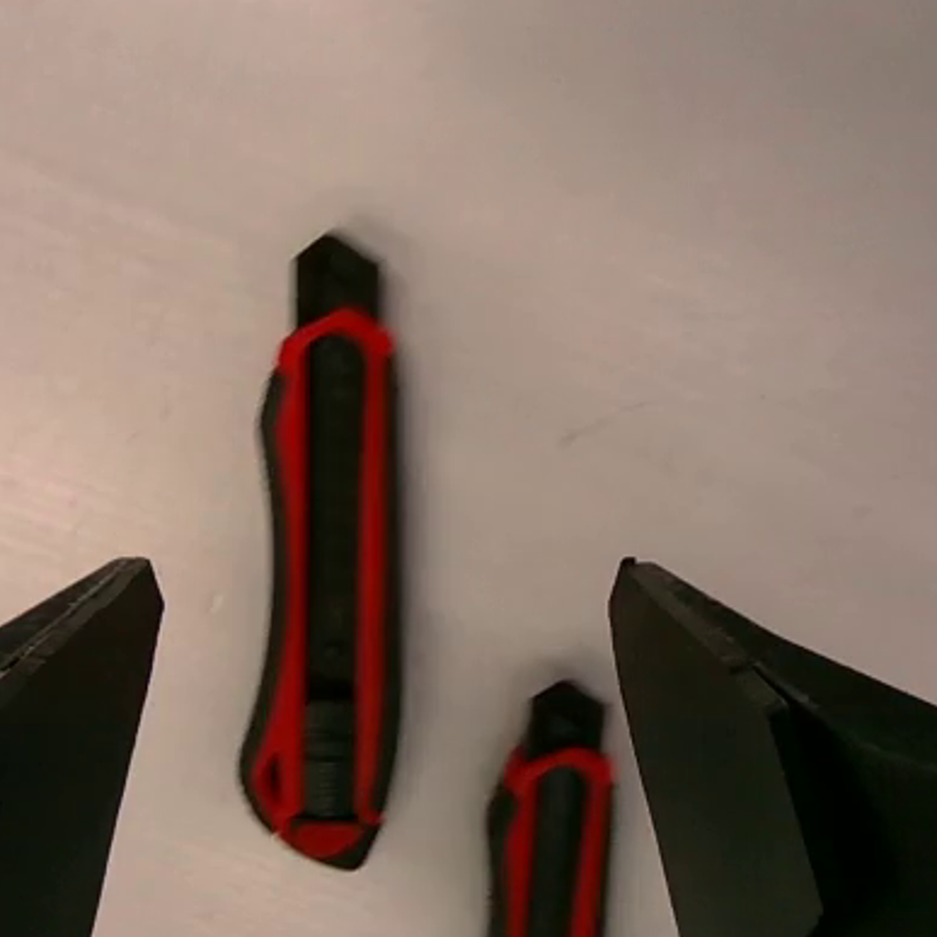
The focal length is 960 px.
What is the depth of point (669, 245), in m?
0.225
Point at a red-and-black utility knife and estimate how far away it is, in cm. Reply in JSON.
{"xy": [320, 744], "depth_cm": 23.7}
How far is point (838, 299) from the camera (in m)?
0.227
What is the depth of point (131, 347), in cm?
23.3
